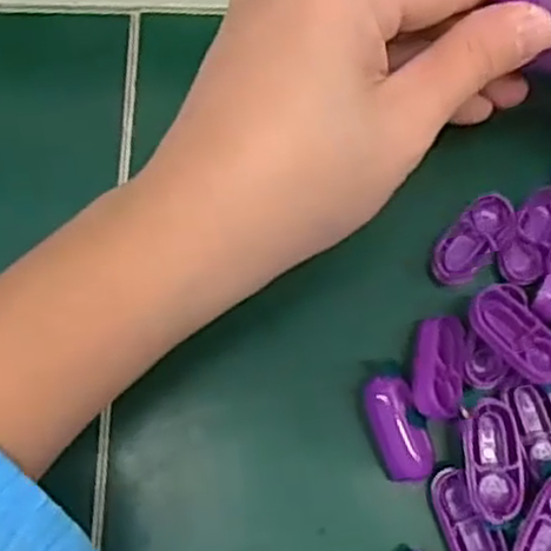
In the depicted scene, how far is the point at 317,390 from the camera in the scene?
0.28 m

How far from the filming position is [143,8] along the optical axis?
300 millimetres

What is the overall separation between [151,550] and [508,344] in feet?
0.42

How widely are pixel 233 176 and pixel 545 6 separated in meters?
0.10

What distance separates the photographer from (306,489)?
273 mm

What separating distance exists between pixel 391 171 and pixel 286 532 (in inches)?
4.96

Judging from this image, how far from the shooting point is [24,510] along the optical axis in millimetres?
205

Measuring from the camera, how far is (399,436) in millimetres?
255

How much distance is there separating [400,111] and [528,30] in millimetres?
44

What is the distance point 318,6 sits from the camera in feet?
0.63

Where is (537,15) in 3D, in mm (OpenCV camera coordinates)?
(70, -69, 219)

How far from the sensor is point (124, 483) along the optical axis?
268 millimetres

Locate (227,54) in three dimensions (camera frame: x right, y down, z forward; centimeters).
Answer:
(-1.2, -5.6, 20.9)

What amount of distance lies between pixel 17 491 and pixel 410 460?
0.12 m

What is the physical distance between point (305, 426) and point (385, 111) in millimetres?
116

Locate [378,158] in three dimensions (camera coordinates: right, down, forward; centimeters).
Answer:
(2.6, -2.9, 20.6)

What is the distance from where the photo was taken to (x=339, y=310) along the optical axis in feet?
0.94

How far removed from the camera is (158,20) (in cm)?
30.0
